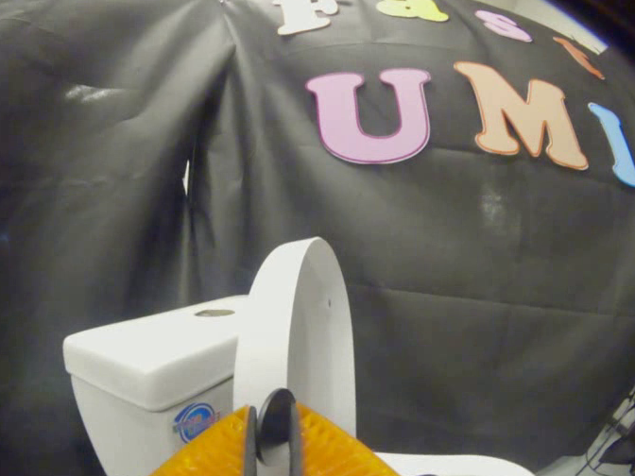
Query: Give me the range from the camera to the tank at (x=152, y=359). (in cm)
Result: about 15.8 centimetres
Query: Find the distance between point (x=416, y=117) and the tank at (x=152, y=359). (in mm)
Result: about 795 millimetres
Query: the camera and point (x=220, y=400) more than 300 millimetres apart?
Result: no
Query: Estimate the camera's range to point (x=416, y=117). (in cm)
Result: about 71.2 centimetres
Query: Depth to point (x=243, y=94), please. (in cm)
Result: about 82.9 centimetres
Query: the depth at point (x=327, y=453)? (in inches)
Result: about 3.3 inches
